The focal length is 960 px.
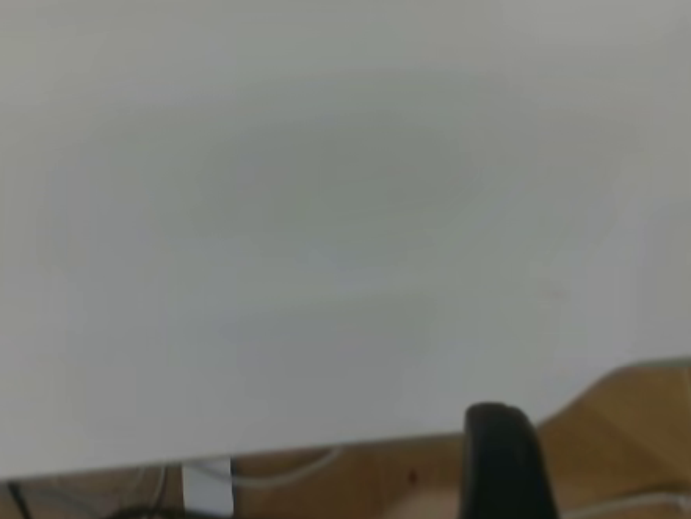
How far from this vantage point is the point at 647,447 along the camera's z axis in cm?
118.7

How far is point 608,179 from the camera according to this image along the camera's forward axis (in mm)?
465

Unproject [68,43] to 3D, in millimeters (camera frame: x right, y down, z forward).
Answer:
(-143, -112, 497)

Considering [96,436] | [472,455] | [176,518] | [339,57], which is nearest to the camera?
[472,455]

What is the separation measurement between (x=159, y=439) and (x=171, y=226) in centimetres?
10.2

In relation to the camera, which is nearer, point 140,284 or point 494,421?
point 494,421

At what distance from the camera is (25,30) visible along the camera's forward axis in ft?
1.639

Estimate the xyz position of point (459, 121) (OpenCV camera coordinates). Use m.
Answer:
(0.057, -0.069, 0.476)

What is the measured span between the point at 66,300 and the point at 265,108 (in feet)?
0.443

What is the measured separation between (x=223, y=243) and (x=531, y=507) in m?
0.376

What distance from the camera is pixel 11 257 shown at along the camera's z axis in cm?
46.6

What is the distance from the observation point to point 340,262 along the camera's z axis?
18.06 inches

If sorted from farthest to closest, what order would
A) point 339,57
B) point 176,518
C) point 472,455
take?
point 176,518
point 339,57
point 472,455

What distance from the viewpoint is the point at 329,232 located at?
1.520 feet

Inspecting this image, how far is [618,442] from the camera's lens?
1190 millimetres

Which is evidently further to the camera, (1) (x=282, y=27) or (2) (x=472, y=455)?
(1) (x=282, y=27)

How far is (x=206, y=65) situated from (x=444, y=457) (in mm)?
803

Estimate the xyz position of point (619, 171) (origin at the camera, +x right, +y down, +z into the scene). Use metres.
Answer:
(0.133, -0.043, 0.466)

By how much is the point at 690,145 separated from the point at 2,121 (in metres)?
0.341

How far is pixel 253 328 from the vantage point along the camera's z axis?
17.79 inches

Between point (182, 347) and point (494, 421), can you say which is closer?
point (494, 421)

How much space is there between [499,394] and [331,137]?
0.150 metres

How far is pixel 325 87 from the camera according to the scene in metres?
0.485
